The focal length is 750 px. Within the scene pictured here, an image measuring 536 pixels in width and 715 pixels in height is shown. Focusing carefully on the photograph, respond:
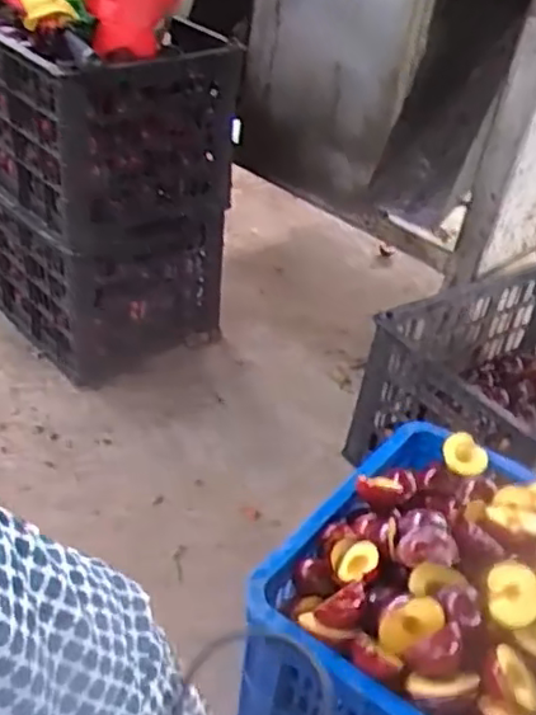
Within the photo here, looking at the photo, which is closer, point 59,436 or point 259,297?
point 59,436

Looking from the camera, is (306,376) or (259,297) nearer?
(306,376)

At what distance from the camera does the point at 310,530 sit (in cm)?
75.5

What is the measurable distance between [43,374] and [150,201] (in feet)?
1.211

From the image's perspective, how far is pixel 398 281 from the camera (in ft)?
6.035

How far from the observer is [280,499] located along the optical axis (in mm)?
1187

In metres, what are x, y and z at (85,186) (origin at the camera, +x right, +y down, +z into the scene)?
(-0.265, -0.250, 1.095)

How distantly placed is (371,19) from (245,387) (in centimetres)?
67.2

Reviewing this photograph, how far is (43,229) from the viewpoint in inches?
47.22

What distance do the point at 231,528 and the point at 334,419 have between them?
321 mm

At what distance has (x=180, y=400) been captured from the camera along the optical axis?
1.323 m

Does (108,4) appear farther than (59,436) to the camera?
No

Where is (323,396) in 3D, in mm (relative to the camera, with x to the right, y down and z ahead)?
(104, 74, 1413)

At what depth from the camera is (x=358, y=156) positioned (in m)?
1.377

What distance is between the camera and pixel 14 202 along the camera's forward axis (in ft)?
4.064

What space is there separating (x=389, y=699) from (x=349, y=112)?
3.378ft

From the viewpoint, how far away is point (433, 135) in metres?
1.374

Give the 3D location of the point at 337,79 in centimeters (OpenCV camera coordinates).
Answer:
(12.3, -49.5, 133.1)

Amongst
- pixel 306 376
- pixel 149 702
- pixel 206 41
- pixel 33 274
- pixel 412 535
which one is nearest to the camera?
pixel 149 702

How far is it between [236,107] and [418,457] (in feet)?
2.927

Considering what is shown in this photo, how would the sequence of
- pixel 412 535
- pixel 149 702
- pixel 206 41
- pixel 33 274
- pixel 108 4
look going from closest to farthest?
1. pixel 149 702
2. pixel 412 535
3. pixel 108 4
4. pixel 206 41
5. pixel 33 274

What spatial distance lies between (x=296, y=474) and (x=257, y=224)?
96.5 cm

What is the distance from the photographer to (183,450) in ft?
4.104
